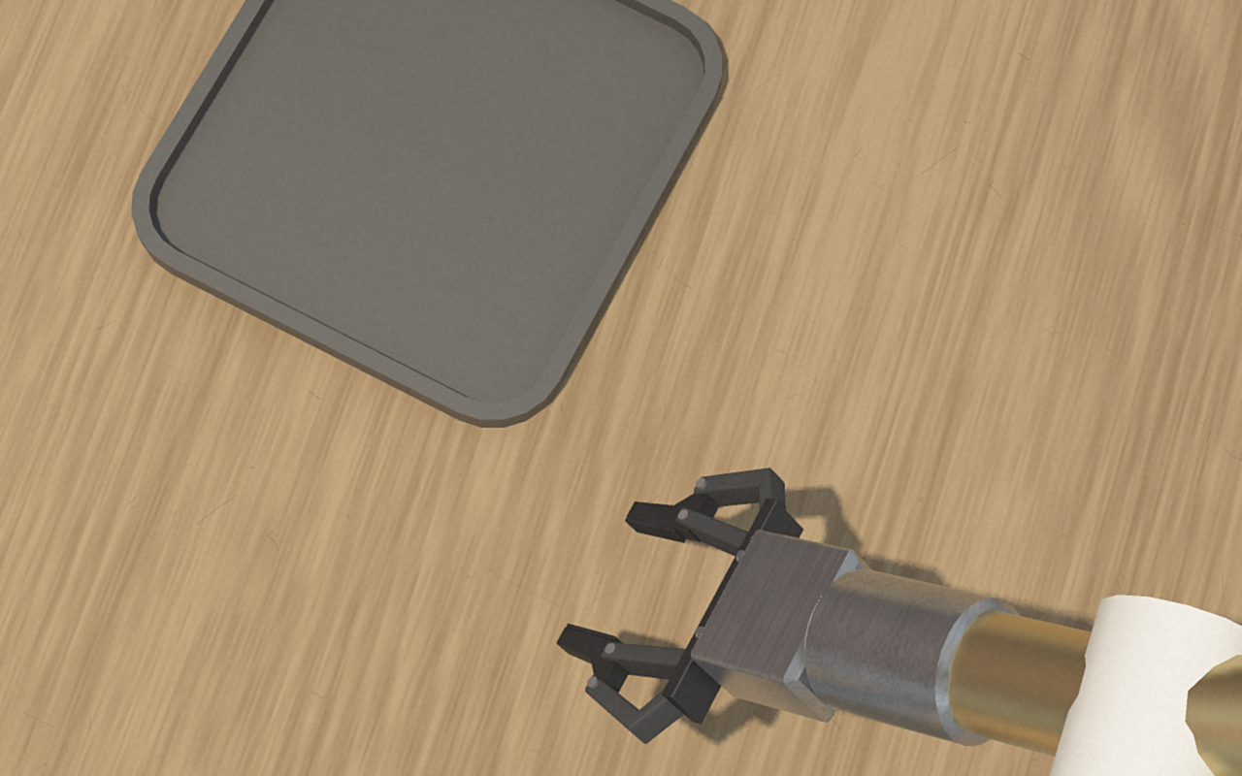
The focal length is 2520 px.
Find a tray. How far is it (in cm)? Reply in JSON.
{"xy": [430, 179], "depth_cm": 114.5}
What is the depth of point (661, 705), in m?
0.950
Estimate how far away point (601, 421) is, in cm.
111.8
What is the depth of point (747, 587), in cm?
94.3
